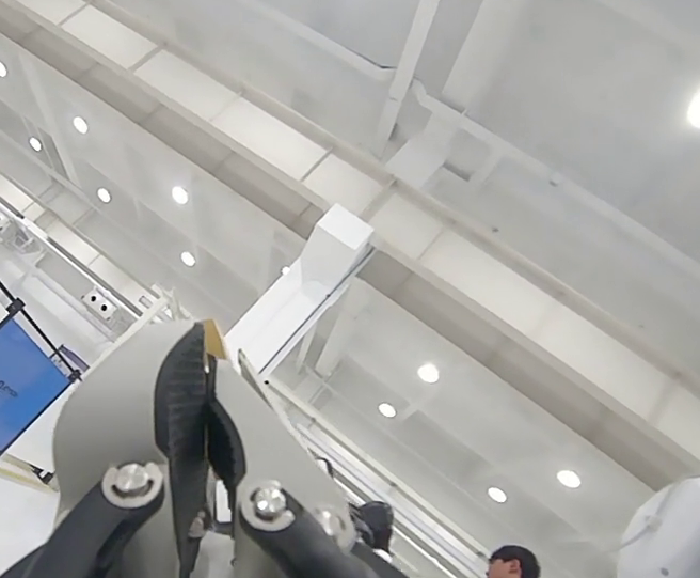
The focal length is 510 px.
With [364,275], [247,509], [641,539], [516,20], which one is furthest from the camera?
[364,275]

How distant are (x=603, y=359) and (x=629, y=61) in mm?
2592

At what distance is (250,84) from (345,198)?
5.654ft

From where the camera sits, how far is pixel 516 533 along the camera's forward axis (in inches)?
269.91

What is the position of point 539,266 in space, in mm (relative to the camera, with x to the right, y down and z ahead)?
(1771, -187, 5492)

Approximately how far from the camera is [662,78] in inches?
157.79

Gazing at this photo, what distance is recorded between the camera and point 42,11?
5.813 m

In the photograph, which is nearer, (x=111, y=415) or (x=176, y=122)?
(x=111, y=415)

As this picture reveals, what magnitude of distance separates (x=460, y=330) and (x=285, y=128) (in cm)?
285.7

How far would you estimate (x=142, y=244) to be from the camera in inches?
275.95

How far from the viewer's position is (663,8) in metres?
3.745

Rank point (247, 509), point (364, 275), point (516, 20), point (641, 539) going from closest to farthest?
point (247, 509) < point (641, 539) < point (516, 20) < point (364, 275)

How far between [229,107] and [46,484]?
14.525 ft

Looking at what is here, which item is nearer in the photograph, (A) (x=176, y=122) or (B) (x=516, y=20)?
(B) (x=516, y=20)

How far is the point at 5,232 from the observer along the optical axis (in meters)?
6.111

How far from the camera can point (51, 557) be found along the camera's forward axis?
0.233ft

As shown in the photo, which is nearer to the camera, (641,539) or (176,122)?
(641,539)

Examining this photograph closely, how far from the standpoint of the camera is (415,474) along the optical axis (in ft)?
22.990

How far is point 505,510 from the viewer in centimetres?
688.2

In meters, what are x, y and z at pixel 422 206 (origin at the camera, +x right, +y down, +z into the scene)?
(0.695, -0.809, 5.641)

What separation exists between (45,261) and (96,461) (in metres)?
7.339

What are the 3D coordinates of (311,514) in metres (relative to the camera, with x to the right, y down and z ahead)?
(-0.006, 0.041, 0.089)

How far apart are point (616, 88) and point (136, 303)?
5.329 meters
